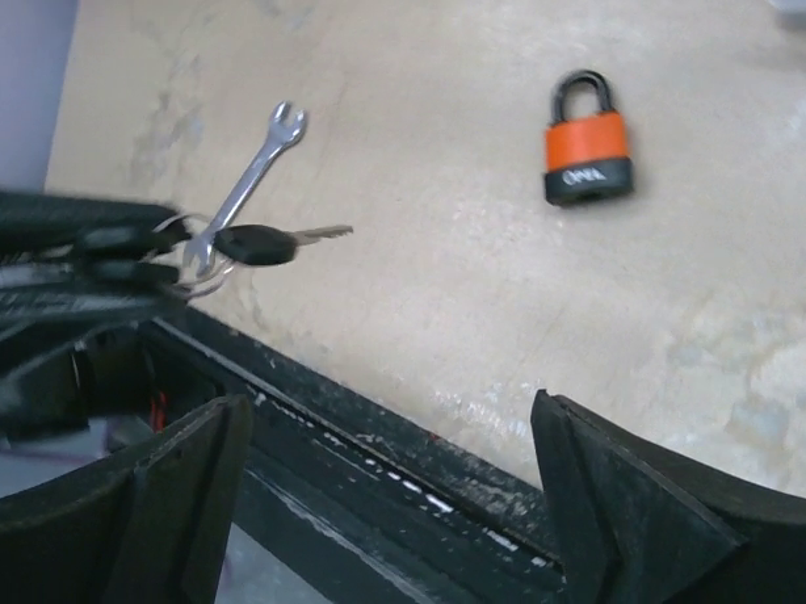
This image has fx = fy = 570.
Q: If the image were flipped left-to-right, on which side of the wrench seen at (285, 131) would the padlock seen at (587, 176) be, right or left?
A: Left
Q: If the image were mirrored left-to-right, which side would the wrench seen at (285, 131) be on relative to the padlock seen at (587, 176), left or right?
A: Right
